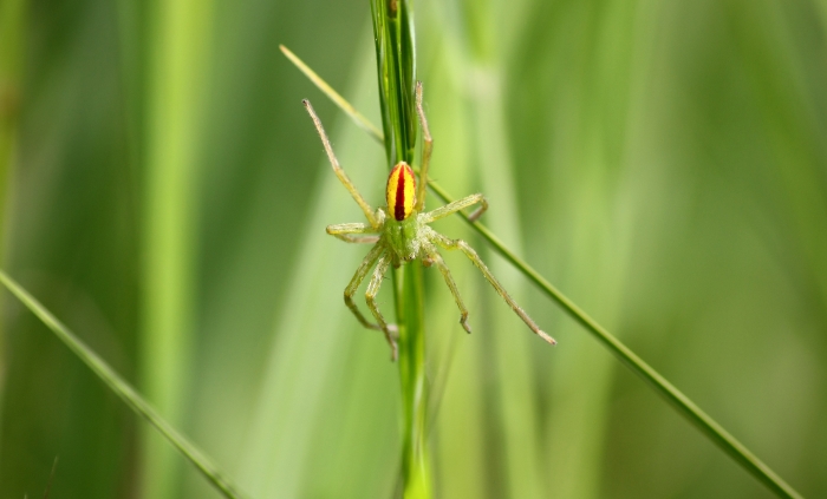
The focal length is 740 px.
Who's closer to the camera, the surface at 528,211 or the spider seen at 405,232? spider seen at 405,232
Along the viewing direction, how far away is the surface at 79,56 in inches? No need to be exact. 3
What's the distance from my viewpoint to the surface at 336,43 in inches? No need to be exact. 3
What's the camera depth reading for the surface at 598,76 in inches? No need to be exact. 3
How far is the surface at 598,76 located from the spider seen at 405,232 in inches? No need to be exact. 1
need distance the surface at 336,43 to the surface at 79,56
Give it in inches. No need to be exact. 1
